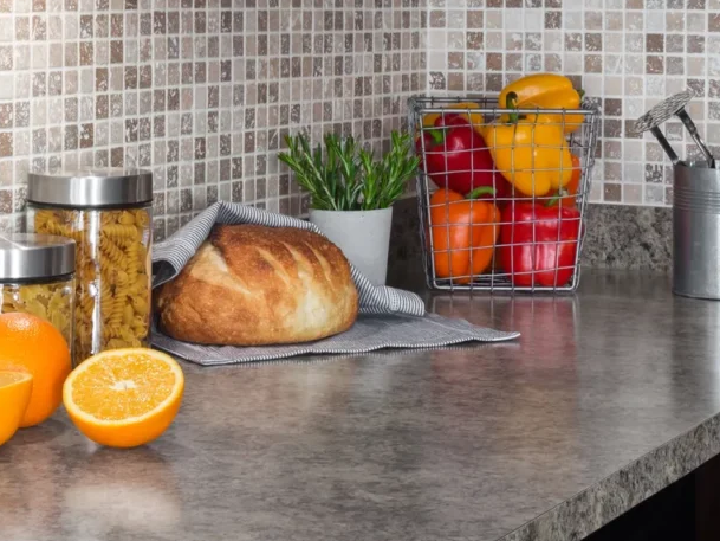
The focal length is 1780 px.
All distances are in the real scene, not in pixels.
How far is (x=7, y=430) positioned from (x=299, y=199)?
39.8 inches

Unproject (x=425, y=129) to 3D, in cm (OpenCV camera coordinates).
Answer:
(9, -19, 246)

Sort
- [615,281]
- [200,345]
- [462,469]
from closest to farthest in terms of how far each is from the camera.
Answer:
[462,469], [200,345], [615,281]

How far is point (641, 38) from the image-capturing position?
2.61 meters

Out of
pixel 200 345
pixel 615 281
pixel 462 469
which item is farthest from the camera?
pixel 615 281

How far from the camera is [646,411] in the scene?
171 centimetres

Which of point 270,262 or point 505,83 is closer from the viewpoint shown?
point 270,262

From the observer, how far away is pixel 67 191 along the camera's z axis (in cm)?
183

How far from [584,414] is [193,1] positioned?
0.79m

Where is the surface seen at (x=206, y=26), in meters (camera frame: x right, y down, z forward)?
(-0.19, -0.30, 2.21)

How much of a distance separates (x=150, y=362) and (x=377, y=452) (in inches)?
8.5

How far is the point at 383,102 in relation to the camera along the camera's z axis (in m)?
2.63

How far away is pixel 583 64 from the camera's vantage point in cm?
264

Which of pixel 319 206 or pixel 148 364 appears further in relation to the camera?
pixel 319 206

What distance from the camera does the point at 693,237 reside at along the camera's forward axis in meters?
2.37

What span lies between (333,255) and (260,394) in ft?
1.06

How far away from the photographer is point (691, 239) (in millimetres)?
2373

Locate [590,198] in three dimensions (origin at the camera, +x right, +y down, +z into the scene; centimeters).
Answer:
(34, -11, 267)

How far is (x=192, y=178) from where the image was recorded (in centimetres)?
220

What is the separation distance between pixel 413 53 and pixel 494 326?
2.14 ft

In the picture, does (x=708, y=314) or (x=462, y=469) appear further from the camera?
(x=708, y=314)

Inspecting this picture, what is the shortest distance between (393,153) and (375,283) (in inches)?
7.4

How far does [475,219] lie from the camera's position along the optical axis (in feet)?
8.01
